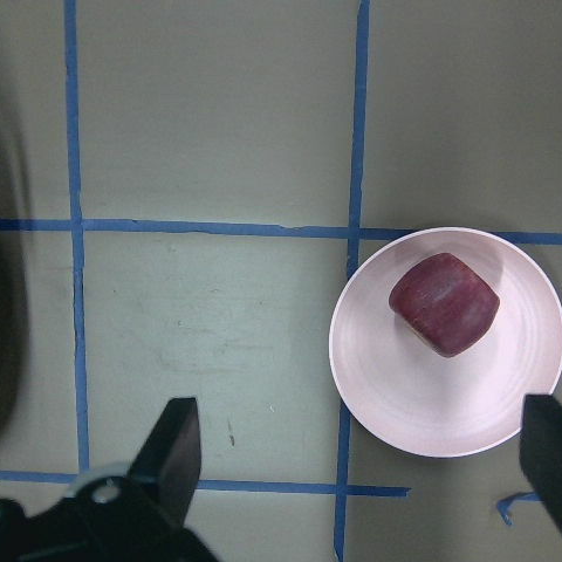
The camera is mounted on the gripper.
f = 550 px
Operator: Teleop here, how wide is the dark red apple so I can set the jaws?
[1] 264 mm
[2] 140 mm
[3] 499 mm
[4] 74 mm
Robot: 4
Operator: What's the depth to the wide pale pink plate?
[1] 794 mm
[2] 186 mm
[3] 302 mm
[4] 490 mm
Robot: 4
